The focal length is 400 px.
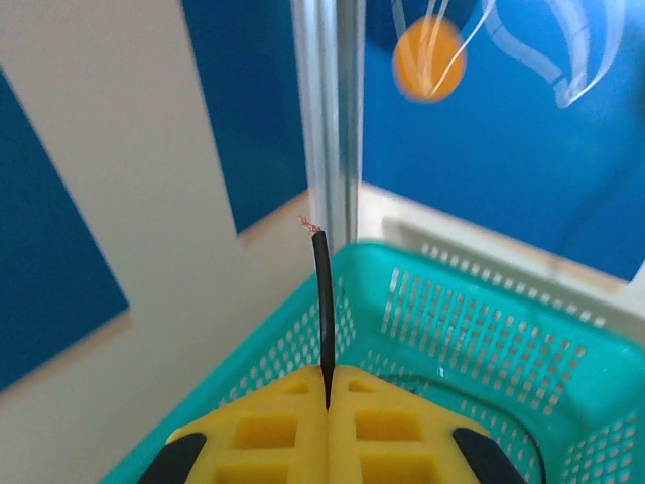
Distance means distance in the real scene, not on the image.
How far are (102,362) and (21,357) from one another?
5.7 cm

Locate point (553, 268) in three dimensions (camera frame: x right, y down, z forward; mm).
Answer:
(195, 23, 333)

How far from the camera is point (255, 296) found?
417 millimetres

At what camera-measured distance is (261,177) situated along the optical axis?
361 mm

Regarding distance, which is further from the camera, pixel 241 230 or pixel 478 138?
pixel 241 230

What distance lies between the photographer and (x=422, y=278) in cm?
36.1

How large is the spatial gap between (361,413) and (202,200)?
275 mm

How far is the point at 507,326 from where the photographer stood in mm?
328

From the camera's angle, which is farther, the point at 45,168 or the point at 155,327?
the point at 155,327

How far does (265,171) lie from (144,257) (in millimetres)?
129

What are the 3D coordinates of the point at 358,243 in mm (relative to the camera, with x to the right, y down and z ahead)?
(34, 2, 383)

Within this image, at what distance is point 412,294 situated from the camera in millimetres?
374

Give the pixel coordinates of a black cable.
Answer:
(323, 293)

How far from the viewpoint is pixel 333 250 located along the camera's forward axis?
18.60 inches

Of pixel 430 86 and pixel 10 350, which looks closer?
pixel 10 350

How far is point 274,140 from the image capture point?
355 mm

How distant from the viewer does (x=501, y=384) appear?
35.0cm

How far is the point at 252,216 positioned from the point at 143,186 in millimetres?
114
